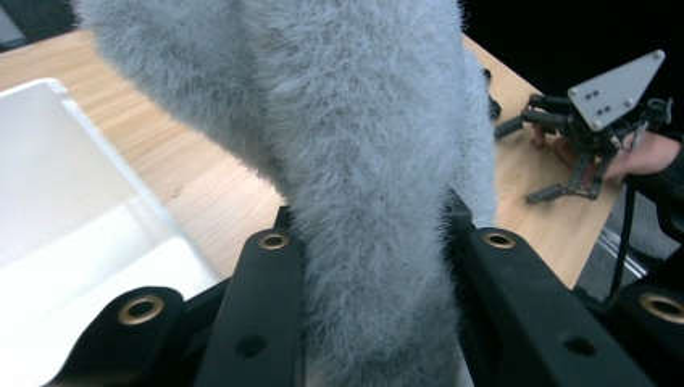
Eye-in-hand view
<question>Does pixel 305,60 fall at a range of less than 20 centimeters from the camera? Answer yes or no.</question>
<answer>yes</answer>
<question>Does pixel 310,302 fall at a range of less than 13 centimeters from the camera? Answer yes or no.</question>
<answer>yes</answer>
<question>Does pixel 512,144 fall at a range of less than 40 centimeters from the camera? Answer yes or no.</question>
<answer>no</answer>
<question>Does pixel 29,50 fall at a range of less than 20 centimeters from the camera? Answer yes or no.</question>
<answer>no</answer>
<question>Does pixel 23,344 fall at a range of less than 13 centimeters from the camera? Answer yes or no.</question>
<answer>no</answer>
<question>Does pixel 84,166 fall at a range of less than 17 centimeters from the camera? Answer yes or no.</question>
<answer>no</answer>
